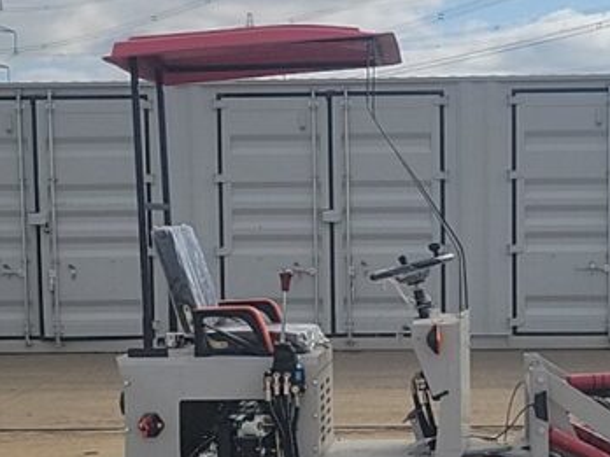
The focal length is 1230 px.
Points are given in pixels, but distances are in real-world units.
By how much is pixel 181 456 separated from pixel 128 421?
23cm

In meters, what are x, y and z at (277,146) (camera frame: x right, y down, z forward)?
(-0.25, -0.77, 11.78)

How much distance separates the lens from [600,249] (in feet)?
37.2

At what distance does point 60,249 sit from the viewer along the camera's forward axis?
1220 centimetres

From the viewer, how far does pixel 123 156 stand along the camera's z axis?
12.1m

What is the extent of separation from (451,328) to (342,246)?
739cm

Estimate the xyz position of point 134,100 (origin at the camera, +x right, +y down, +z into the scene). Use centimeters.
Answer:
(-65, -49, 493)

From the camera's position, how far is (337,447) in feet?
15.3

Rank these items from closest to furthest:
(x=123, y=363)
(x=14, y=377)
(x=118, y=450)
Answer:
1. (x=123, y=363)
2. (x=118, y=450)
3. (x=14, y=377)

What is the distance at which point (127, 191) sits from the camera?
12.1 m

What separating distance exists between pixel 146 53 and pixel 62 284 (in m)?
7.81

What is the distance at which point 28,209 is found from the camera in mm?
12211

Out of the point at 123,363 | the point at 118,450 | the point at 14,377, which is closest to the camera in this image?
the point at 123,363

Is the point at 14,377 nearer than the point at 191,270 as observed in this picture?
No

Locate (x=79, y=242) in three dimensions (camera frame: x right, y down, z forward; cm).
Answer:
(-213, 14, 1218)

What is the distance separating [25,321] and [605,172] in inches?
226

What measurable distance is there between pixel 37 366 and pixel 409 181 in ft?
12.5

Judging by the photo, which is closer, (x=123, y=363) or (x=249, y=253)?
(x=123, y=363)

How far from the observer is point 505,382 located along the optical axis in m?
9.88

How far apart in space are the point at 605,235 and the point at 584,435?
713 cm

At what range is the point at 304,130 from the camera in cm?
1168

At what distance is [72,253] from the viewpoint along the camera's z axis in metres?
12.2

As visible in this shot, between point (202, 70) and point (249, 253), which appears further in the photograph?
point (249, 253)
